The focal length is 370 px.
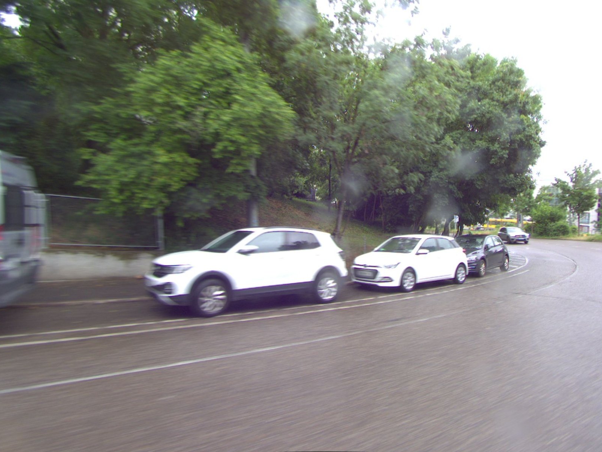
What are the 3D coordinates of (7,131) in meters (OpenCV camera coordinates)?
(-6.62, -2.06, 8.91)

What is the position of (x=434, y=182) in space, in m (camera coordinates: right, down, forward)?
(6.67, -2.08, 18.01)

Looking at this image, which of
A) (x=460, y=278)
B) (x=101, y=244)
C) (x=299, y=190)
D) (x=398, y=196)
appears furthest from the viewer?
(x=299, y=190)

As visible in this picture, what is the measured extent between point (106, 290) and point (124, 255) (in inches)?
59.2

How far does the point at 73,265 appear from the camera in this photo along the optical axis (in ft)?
29.7

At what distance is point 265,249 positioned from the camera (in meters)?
7.24

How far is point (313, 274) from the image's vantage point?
25.3 ft

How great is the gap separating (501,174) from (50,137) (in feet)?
59.0

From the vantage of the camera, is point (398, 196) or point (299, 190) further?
point (299, 190)

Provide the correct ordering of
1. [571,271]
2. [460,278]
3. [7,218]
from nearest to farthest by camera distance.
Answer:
[7,218] < [460,278] < [571,271]

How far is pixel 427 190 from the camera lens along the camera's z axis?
19.0 metres

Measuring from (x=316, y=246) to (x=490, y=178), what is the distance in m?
14.2

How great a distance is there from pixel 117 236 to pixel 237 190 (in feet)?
12.0

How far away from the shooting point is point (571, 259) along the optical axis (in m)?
17.6

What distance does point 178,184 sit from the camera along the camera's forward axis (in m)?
9.08

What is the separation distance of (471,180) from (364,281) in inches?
598

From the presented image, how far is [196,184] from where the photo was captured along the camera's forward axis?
30.9ft

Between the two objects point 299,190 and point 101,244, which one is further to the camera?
point 299,190

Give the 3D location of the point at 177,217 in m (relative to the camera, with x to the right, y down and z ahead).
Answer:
(-3.27, -0.20, 10.12)

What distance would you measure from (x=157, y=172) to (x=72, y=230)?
345cm

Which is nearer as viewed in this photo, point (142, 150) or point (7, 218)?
point (7, 218)

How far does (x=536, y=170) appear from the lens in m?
21.9

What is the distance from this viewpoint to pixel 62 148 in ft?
34.2
